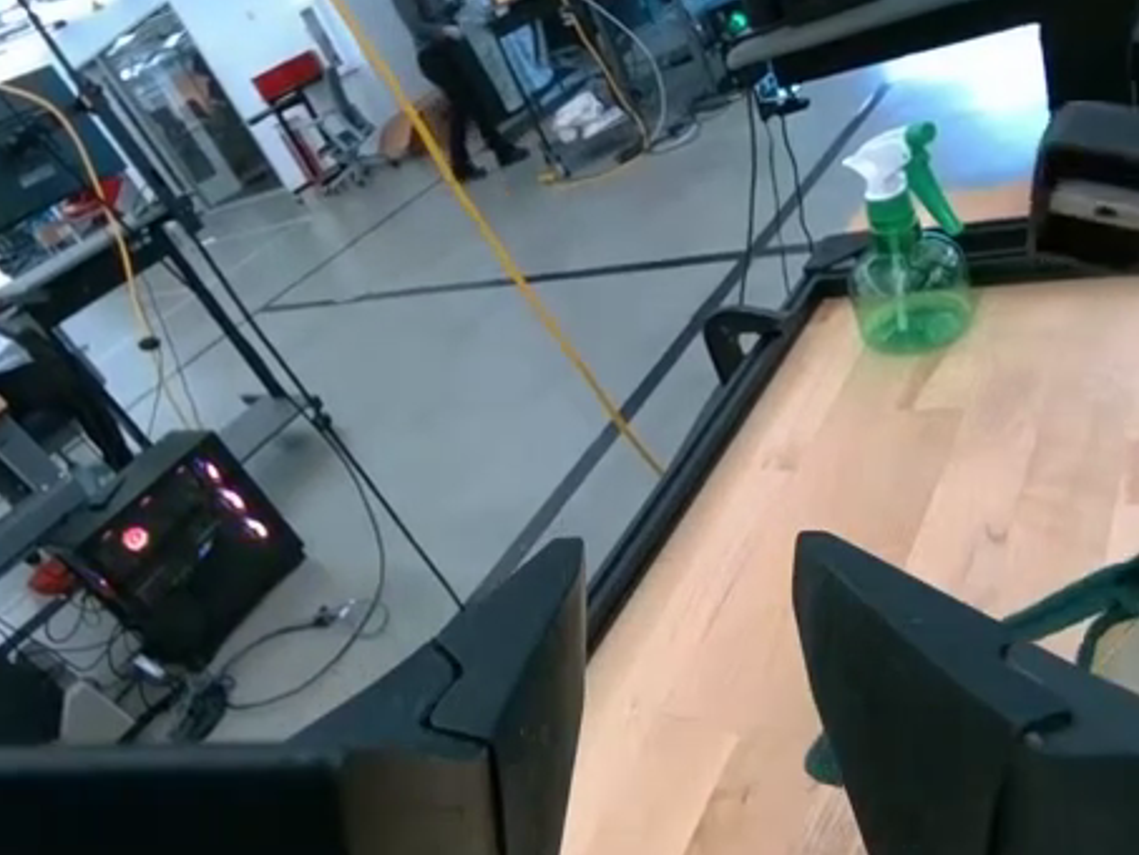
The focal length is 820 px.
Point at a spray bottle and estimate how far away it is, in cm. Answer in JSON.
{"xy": [911, 275], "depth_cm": 59.8}
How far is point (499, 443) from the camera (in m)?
2.63
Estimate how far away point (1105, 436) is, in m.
0.48
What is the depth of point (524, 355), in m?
3.10
